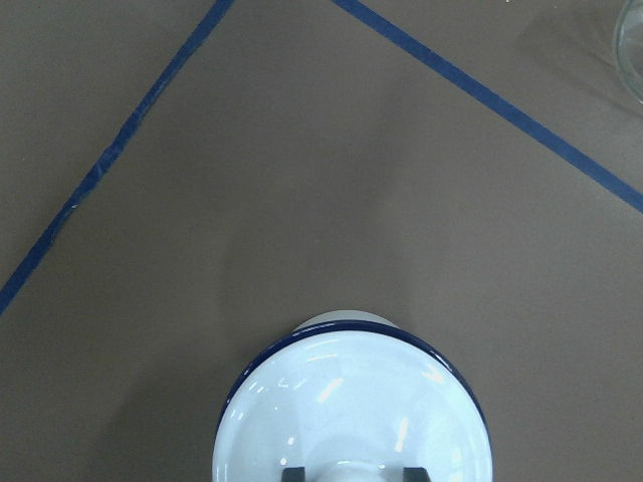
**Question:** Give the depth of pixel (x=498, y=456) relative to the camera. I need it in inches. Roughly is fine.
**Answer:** 11 in

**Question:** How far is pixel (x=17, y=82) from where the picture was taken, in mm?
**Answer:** 305 mm

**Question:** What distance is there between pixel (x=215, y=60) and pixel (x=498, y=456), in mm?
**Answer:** 305 mm

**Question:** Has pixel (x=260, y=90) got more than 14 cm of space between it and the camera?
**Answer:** yes

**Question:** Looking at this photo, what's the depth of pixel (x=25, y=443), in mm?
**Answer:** 290 mm

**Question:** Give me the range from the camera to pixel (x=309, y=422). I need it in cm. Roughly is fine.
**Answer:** 18 cm

